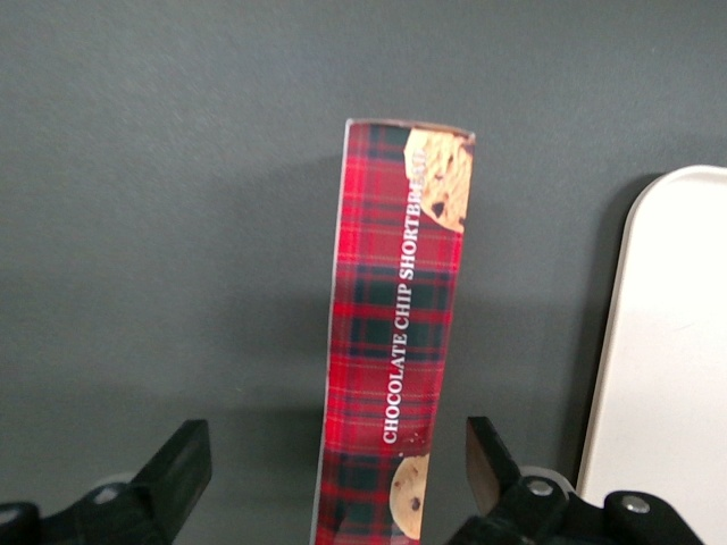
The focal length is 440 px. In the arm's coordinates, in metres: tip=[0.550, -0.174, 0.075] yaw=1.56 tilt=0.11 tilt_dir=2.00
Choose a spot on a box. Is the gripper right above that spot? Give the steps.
Box: at (398, 341)
Going straight down, the gripper lands at: (334, 419)
Error right in the image: about 0.021 m
Error up in the image: about 0.034 m
Image right, in the arm's axes = (cos(yaw), sin(yaw)) = (cos(1.56), sin(1.56)) = (0.011, 1.000)
Image up, in the arm's axes = (-sin(yaw), cos(yaw)) = (-1.000, 0.011)
Move = error right * image right + error up * image up = 0.021 * (0.011, 1.000) + 0.034 * (-1.000, 0.011) = (-0.034, 0.021) m
Goal = tip + move = (0.550, -0.174) + (-0.034, 0.021) = (0.516, -0.153) m
Length of the move = sqrt((-0.034)^2 + 0.021^2) = 0.040 m
Lined up (within 0.02 m)? 0.040 >= 0.02, so no
